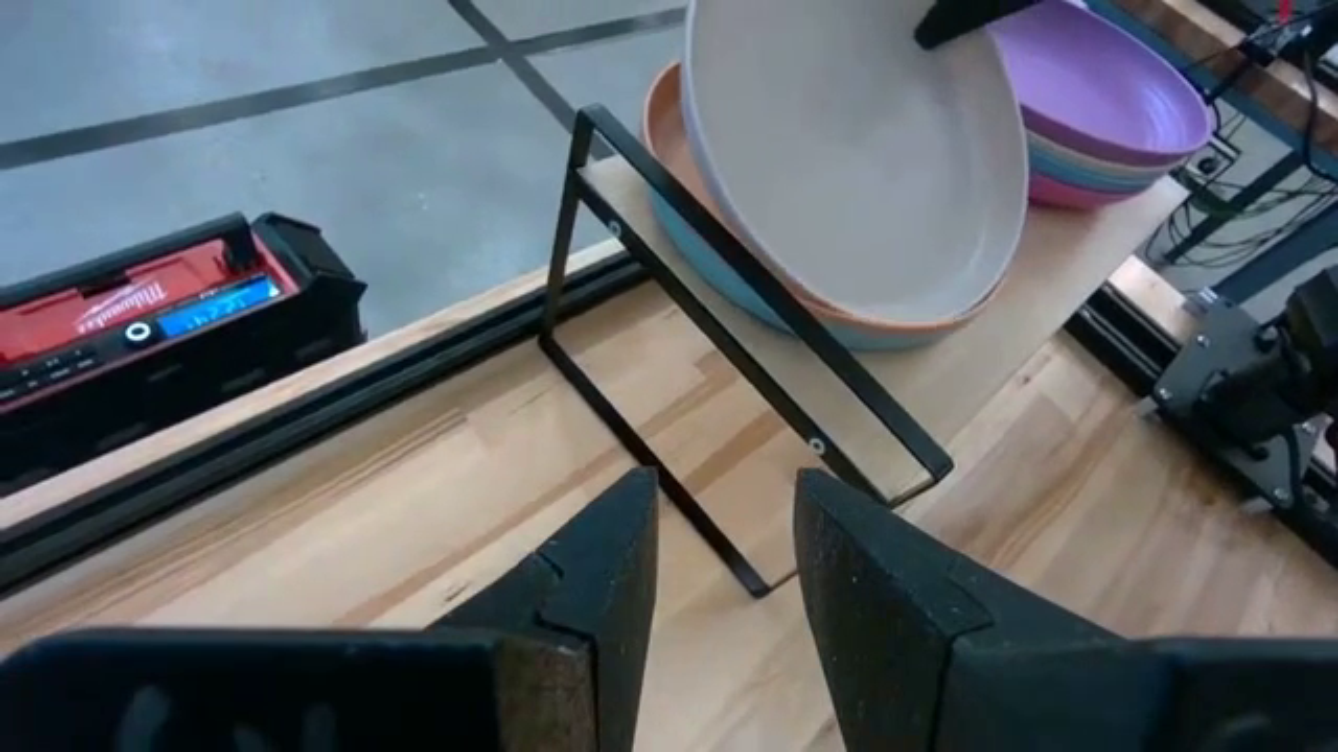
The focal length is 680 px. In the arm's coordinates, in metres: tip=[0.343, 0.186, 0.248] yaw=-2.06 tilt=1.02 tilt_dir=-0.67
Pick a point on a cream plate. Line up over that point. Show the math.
Cream plate: at (858, 136)
Spot straight below the gripper: (543, 748)
Gap right in the image ≈ 0.096 m
Gap up in the image ≈ 0.231 m
Image right, in the arm's axes = (cos(yaw), sin(yaw)) = (cos(-2.06), sin(-2.06)) = (-0.470, -0.883)
Image up, in the arm's axes = (-sin(yaw), cos(yaw)) = (0.883, -0.470)
Move = gap right × image right + gap up × image up = 0.096 × (-0.470, -0.883) + 0.231 × (0.883, -0.470) = (0.159, -0.193) m
Goal = tip + move = (0.343, 0.186) + (0.159, -0.193) = (0.502, -0.007) m
Length of the move = √(0.159² + (-0.193)²) = 0.250 m
Lined up already (within 0.02 m)? 0.250 ≥ 0.02, so no
